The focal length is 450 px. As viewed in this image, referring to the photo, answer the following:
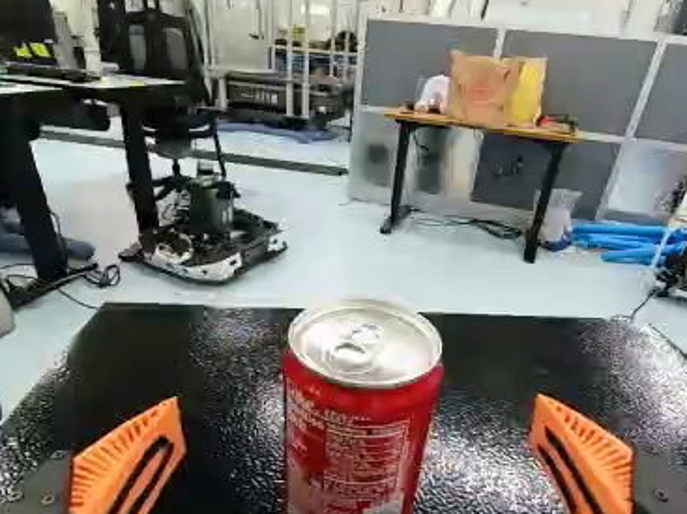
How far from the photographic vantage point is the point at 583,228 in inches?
113.23

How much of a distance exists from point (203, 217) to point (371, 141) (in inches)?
60.33

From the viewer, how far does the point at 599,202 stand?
2.929 metres

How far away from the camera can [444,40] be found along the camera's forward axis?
2.737 metres

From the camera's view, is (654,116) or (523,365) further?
(654,116)

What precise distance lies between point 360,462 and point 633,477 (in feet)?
0.268

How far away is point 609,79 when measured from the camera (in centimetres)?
264.4

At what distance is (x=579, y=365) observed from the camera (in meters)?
0.324

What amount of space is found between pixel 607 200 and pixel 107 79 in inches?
111.99

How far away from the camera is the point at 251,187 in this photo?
11.647ft

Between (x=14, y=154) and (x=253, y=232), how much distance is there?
0.985 meters

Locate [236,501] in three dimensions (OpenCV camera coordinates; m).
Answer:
(-0.051, 0.116, 0.199)

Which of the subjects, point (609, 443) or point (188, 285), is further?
point (188, 285)

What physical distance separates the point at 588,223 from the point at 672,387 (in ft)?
9.794

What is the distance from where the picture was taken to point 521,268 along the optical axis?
2569 mm

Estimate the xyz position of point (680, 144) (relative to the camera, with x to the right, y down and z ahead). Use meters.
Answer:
(1.978, -0.653, 2.657)

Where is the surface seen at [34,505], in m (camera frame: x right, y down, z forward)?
(-0.080, 0.064, 0.109)

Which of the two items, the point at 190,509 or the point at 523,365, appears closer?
the point at 190,509

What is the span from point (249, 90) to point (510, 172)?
12.777 ft

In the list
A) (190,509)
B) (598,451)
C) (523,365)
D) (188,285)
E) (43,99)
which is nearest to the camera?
(598,451)

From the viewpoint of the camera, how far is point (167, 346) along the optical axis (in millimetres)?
304

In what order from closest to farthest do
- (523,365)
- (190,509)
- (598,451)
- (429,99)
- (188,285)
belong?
(598,451) → (190,509) → (523,365) → (188,285) → (429,99)

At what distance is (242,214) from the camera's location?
2445mm
